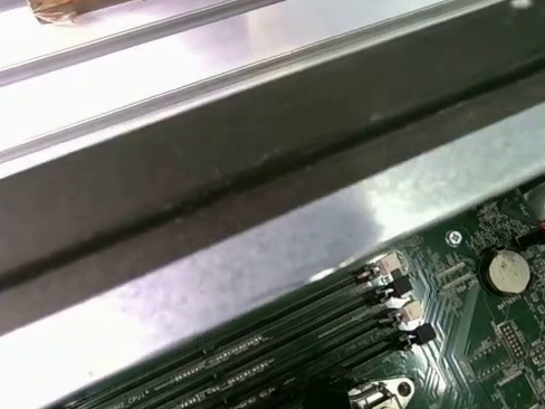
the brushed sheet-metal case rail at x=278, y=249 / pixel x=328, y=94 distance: 0.015m.
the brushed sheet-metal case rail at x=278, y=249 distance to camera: 0.039m.
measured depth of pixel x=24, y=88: 0.222m.
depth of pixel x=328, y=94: 0.041m.
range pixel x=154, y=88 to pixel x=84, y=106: 0.035m.
